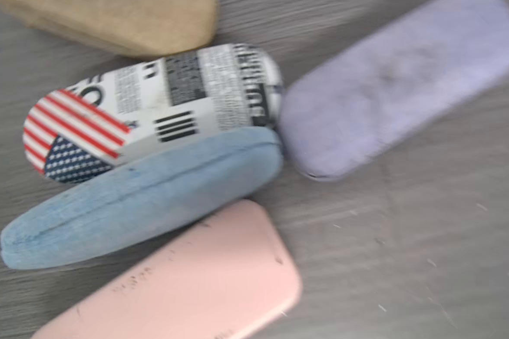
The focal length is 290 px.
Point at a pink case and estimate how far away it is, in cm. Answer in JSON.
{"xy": [219, 282], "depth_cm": 16.3}
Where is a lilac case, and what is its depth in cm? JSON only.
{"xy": [445, 52], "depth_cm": 16.9}
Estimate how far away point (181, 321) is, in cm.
16.1
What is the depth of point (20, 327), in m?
0.196
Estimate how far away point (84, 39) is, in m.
0.190
